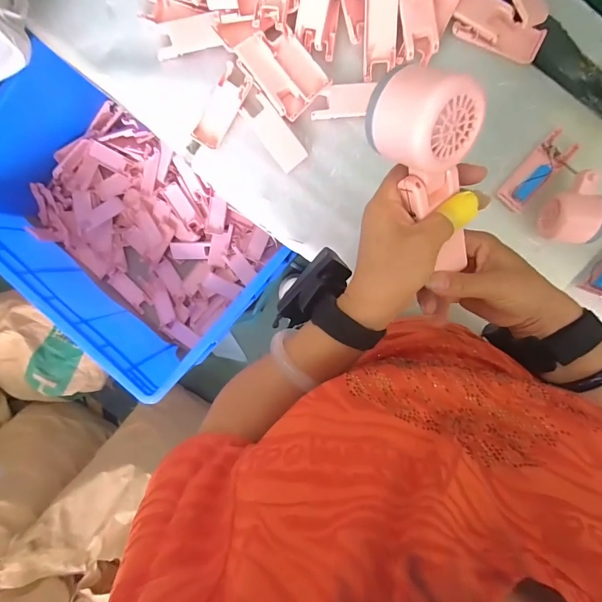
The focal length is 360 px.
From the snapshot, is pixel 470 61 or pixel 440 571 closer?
pixel 440 571

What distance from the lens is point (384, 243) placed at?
27.2cm

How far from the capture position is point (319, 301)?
0.31 m

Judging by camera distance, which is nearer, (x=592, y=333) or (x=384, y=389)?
(x=384, y=389)

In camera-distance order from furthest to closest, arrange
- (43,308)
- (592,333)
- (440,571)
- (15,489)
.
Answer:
(15,489), (43,308), (592,333), (440,571)

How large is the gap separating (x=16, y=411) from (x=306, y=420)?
1.46 metres

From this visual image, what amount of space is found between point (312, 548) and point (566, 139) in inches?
20.91

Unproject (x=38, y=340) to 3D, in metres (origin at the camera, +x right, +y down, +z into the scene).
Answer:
(-0.859, 0.130, 1.154)

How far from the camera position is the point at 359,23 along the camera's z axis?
45.1 centimetres

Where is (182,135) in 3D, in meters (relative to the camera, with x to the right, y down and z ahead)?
(-0.163, -0.227, 0.495)

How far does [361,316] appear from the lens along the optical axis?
0.28 metres

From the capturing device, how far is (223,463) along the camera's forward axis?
245 millimetres

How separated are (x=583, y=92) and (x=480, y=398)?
1.476 ft

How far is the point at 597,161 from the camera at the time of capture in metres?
0.46

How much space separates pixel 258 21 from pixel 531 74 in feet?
1.12

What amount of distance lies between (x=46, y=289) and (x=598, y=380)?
773 mm

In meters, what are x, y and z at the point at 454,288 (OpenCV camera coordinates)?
(0.125, -0.010, 0.305)

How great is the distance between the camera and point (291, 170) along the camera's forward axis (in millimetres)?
493

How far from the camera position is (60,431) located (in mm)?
1095

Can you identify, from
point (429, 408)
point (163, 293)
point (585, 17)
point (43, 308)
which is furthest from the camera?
point (163, 293)

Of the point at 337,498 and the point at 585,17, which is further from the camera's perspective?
the point at 585,17

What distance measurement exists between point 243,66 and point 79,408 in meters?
1.21

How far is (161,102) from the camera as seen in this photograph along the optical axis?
48.4 centimetres
